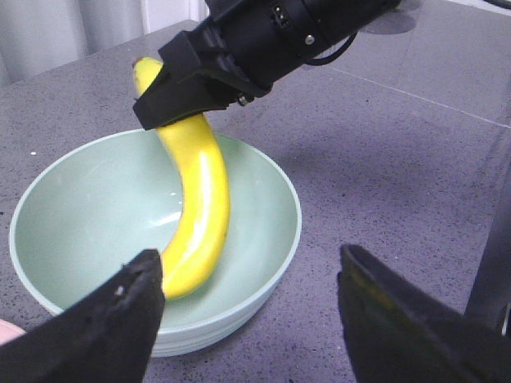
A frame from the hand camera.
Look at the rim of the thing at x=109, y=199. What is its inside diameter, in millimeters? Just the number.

183

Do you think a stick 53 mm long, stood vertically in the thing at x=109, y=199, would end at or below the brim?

Yes

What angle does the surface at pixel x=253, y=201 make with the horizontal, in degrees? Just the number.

67

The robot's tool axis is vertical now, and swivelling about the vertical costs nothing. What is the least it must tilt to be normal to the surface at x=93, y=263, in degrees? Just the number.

42

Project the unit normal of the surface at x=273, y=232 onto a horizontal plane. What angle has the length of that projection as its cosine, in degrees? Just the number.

16

